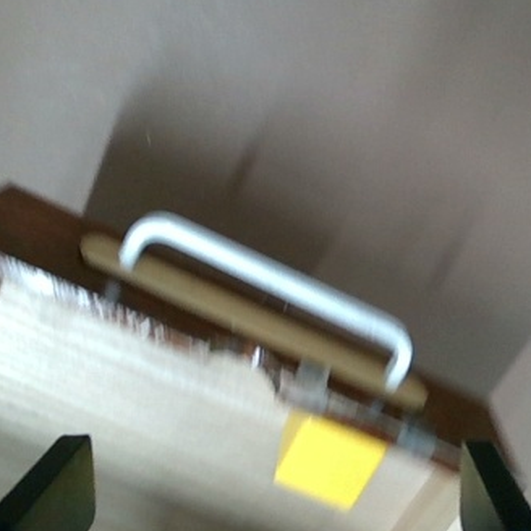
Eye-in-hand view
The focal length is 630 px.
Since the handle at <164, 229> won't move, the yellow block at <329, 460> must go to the left in the image to meet it.
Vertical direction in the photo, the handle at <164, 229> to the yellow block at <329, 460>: down.
